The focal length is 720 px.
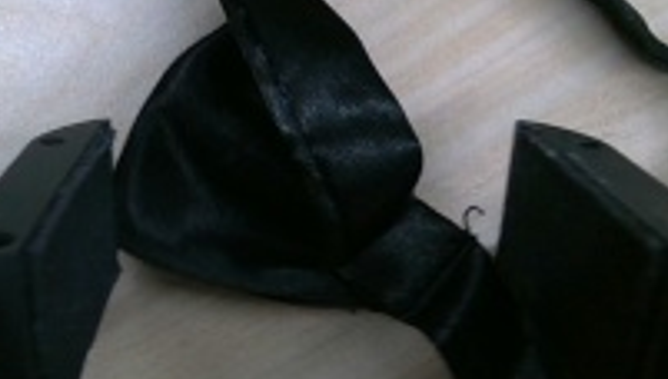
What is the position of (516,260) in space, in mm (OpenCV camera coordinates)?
(24, 10, 100)

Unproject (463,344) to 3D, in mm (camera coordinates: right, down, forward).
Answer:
(18, 21, 103)

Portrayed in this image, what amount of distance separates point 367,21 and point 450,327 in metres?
0.053

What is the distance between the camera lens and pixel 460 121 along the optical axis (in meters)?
0.124

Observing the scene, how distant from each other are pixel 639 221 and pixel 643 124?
5.8 cm

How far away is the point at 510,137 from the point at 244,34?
52mm

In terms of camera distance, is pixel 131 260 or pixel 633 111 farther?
pixel 633 111

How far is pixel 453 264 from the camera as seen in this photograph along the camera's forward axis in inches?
4.06

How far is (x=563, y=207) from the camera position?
0.089 meters

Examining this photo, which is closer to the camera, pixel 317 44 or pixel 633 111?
pixel 317 44

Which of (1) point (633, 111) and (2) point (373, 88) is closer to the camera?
(2) point (373, 88)

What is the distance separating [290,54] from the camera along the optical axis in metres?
0.099

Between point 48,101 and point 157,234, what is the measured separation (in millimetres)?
34

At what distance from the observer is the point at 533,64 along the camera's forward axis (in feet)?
0.417

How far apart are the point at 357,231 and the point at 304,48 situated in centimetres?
2.6

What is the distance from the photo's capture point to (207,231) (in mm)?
98

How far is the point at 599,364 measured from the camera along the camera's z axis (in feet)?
0.274

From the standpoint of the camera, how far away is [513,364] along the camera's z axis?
10.3 cm

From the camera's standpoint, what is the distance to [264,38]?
0.098 meters

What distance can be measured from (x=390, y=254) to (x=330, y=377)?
0.091ft

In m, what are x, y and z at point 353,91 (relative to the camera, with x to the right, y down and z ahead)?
(0.002, -0.014, 0.101)
